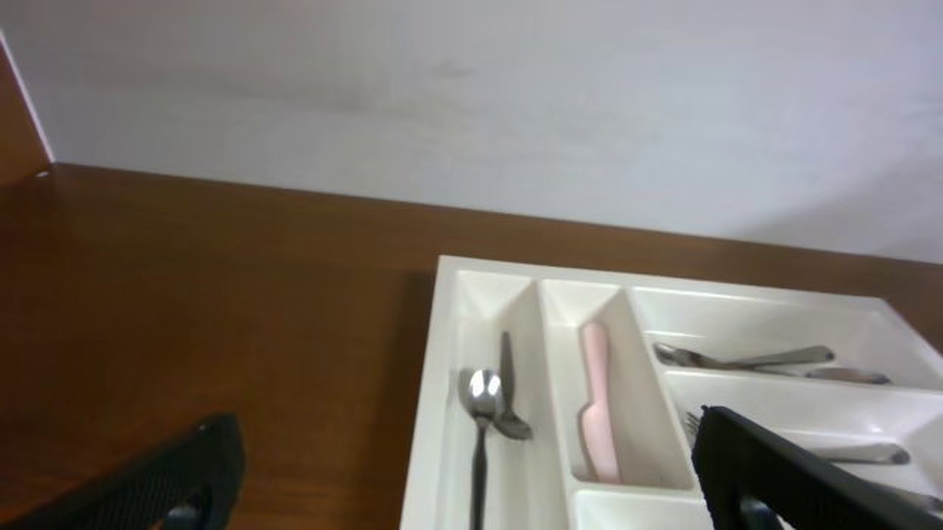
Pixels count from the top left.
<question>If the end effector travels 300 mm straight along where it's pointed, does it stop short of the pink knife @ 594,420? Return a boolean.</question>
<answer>false</answer>
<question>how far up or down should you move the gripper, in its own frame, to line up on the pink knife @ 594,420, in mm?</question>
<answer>You'd move 197 mm down.</answer>
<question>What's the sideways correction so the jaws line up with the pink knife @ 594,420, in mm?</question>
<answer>From here, 95 mm right.</answer>
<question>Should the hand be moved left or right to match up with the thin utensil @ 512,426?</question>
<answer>I'm going with right.</answer>
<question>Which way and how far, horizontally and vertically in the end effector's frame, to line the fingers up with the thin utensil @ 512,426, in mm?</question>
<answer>Go 30 mm right and 189 mm down.</answer>
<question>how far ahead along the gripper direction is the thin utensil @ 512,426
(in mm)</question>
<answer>Approx. 194 mm.</answer>
